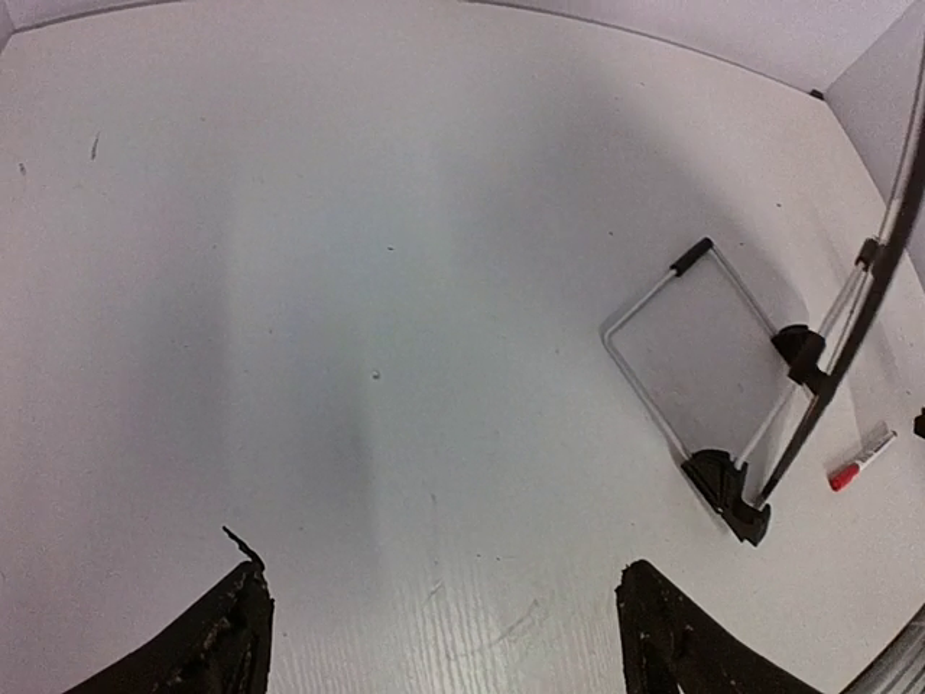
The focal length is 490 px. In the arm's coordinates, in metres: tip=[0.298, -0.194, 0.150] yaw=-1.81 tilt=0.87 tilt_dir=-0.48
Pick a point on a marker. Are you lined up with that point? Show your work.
Marker: at (846, 473)
Spot straight below the gripper: (369, 553)
Error right in the picture ≈ 0.384 m
Error up in the picture ≈ 0.027 m
Picture right, in the arm's axes = (cos(yaw), sin(yaw)) = (cos(-1.81), sin(-1.81)) = (-0.237, -0.972)
Picture up, in the arm's axes = (-sin(yaw), cos(yaw)) = (0.972, -0.237)
Move = error right × picture right + error up × picture up = 0.384 × (-0.237, -0.972) + 0.027 × (0.972, -0.237) = (-0.065, -0.380) m
New position = tip + move = (0.298, -0.194) + (-0.065, -0.380) = (0.233, -0.574) m
Length of the move = √((-0.065)² + (-0.380)²) = 0.386 m
Lined up (within 0.02 m)? 0.386 ≥ 0.02, so no
